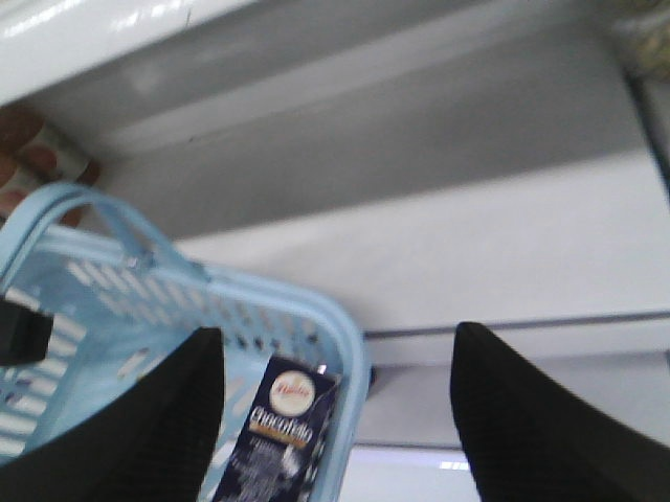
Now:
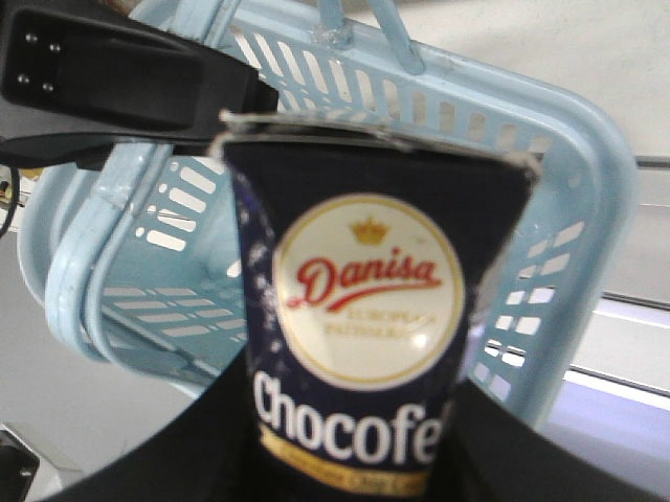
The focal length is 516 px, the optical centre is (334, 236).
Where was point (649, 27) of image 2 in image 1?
[389, 237]
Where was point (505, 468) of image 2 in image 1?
on the gripper
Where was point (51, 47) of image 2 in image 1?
out of view
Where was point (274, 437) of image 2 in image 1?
moved
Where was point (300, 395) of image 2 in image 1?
moved
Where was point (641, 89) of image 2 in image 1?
[388, 281]
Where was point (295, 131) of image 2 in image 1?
moved
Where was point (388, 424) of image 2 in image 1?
moved
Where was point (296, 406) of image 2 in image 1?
moved
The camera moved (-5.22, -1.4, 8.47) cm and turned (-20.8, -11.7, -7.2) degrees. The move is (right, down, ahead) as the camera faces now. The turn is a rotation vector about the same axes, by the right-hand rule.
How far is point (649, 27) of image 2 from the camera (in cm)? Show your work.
Same point in image 1: (389, 237)
Lens distortion: small
With the camera's turn undone = (389, 237) rotated by (20.8, 11.7, 7.2) degrees = (520, 52)
Parallax in x = 520 - 649 = -129 px
Pixels from centre = 520 - 334 = 186 px
Depth = (focal length * move right - pixels from centre * move ahead) / parallax = (516 * (-5.22) - 186 * 8.47) / (-129) = (-2693.52 - 1575.42) / (-129) = -4268.94 / (-129) = 33.1 cm
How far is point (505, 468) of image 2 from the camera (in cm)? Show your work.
Same point in image 1: it moves with the camera, so can't triangulate
Depth: about 6.5 cm
